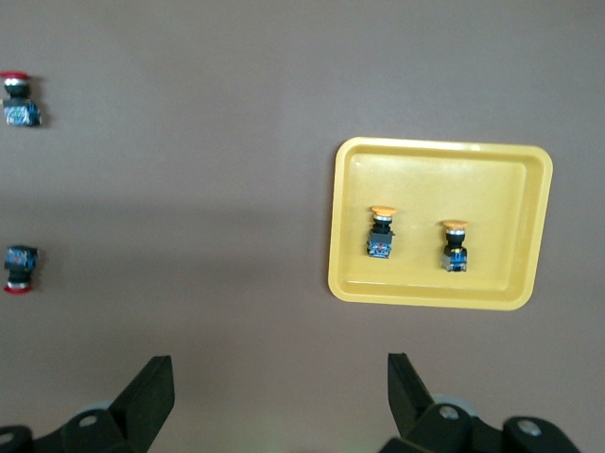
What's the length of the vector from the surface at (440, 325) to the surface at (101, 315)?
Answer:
Roughly 23.4 inches.
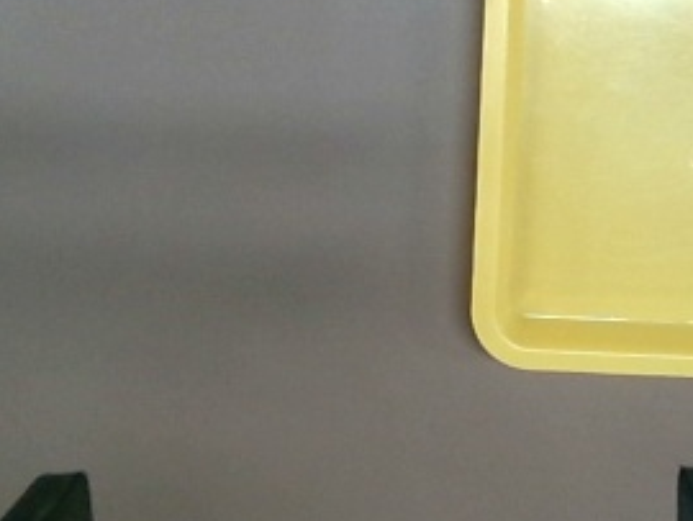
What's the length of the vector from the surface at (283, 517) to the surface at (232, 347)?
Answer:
Roughly 4.7 inches.
